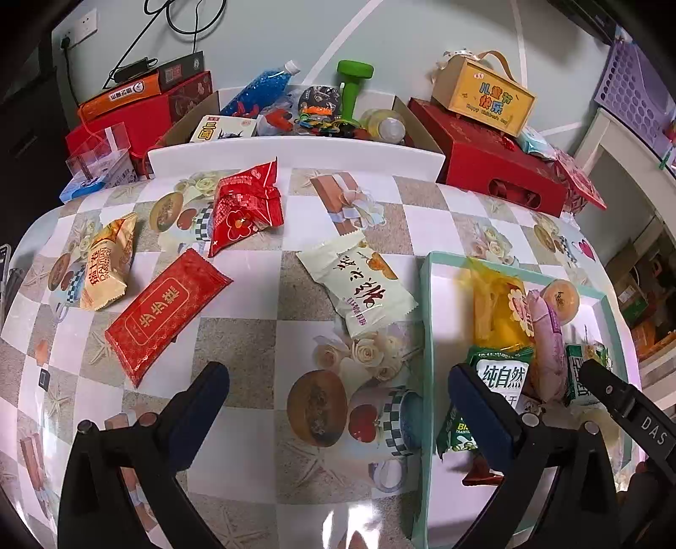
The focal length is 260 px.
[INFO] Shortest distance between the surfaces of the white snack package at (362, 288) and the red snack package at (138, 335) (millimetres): 58 millimetres
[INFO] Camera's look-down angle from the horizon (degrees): 55 deg
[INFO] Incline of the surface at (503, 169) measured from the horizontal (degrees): 67 deg
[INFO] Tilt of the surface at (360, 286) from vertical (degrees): 83 deg
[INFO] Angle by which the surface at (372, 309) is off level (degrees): 21 deg
